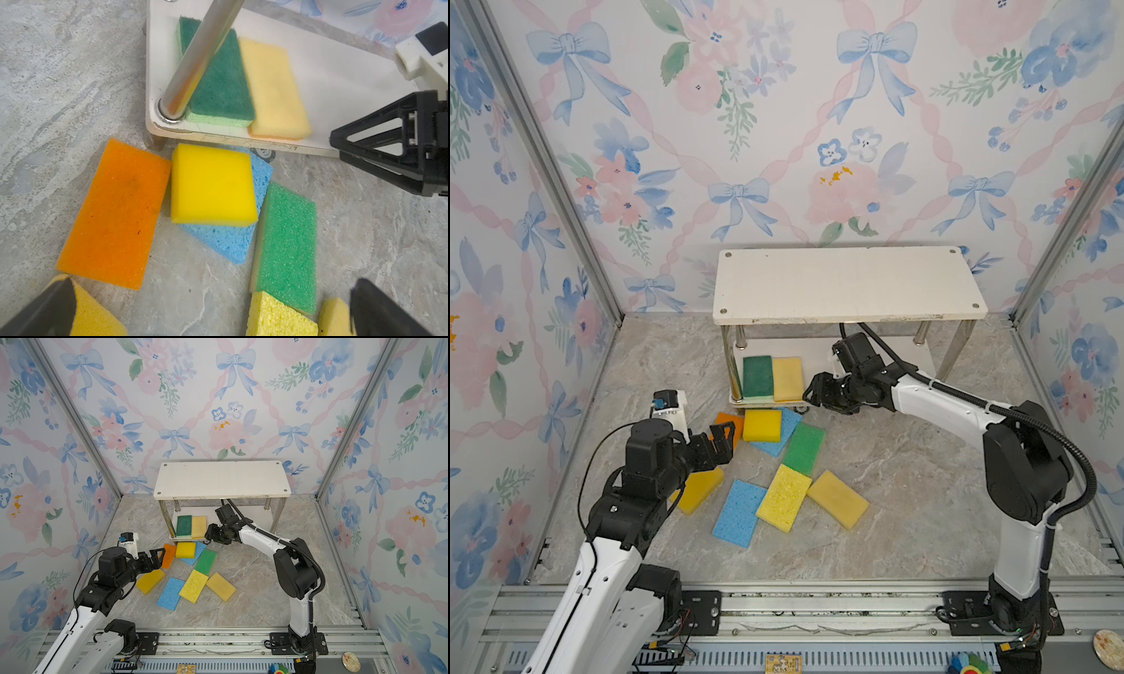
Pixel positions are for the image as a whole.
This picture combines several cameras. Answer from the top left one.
Left/right offset of the orange sponge at (x=114, y=213) with respect to the end effector?
3.3 in left, more or less.
Range to the orange sponge at (x=114, y=213)?
About 10.0 in.
